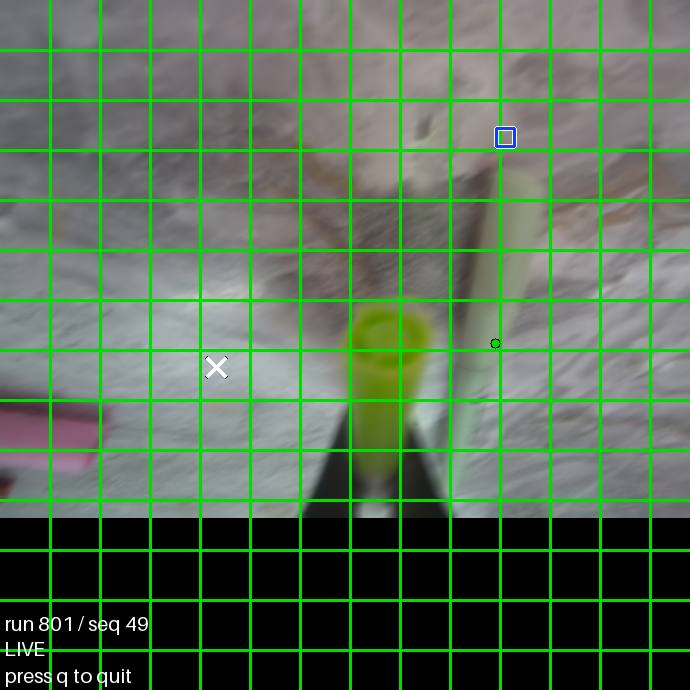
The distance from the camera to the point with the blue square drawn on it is 2.7 inches.
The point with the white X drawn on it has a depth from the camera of 3.9 inches.
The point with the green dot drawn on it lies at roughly 3.3 inches from the camera.
